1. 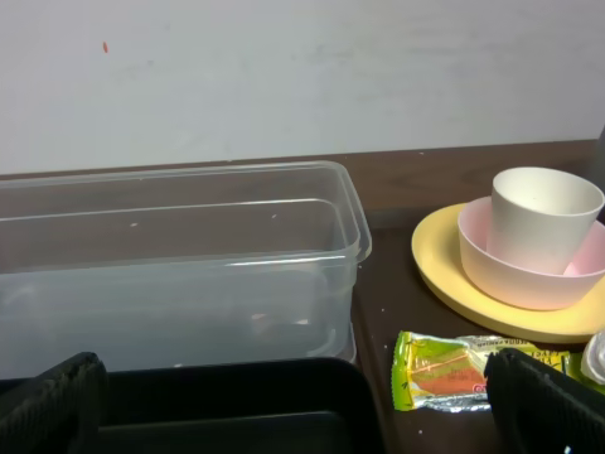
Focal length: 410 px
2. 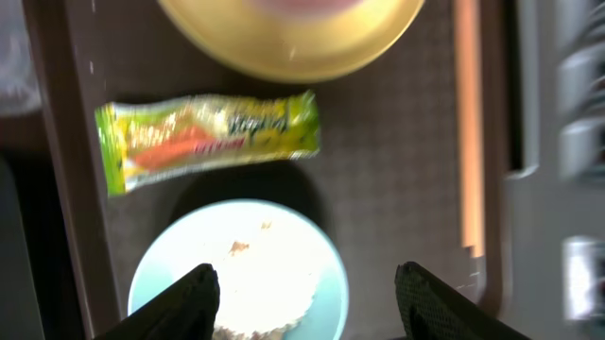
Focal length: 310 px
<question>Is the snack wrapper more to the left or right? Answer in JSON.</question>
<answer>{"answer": "left"}</answer>
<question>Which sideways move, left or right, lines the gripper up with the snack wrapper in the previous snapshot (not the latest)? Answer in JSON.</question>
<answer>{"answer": "right"}</answer>
